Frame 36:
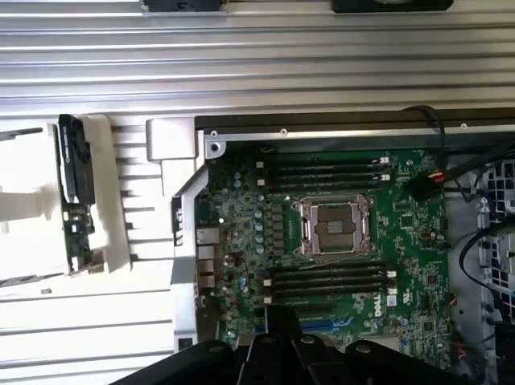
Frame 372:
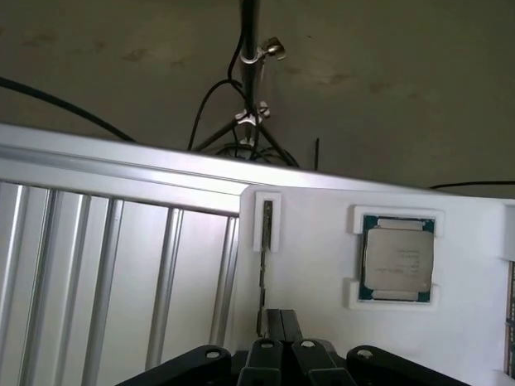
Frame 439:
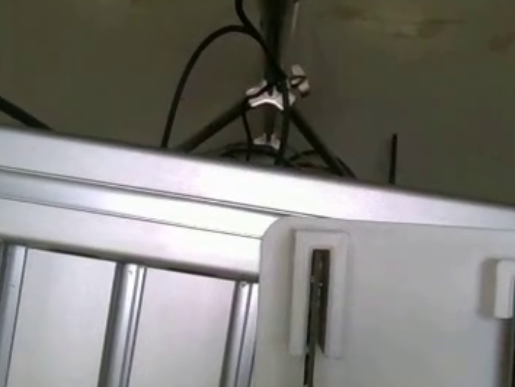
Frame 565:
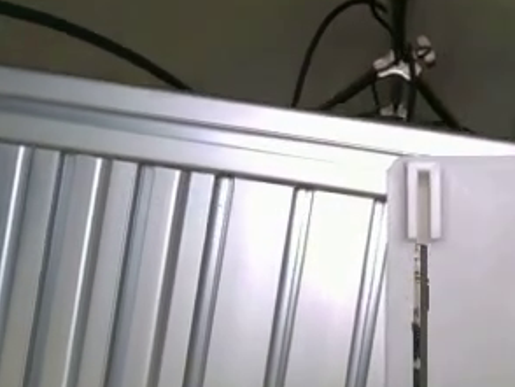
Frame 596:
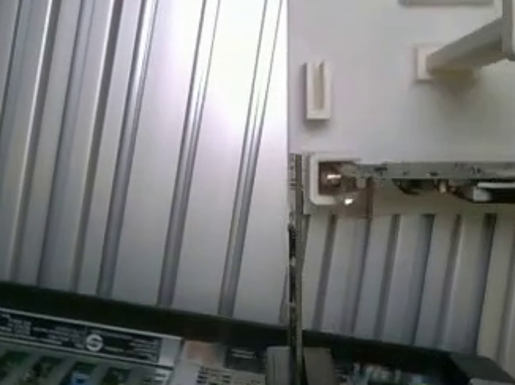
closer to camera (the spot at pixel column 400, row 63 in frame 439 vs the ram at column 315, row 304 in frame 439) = The ram at column 315, row 304 in frame 439
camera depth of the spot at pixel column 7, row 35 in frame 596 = 389 mm
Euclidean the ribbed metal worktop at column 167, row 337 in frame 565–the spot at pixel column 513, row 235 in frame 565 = 176 mm
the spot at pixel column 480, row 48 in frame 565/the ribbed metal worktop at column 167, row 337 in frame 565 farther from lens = The spot at pixel column 480, row 48 in frame 565
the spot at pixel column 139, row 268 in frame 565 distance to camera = 353 mm
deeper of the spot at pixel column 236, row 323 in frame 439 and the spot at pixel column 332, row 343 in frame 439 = The spot at pixel column 236, row 323 in frame 439
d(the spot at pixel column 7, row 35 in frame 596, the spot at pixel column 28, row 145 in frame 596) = 73 mm
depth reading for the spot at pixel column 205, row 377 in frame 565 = 343 mm
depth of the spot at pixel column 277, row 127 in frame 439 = 788 mm
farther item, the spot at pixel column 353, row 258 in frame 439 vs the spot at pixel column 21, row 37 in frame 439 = The spot at pixel column 21, row 37 in frame 439
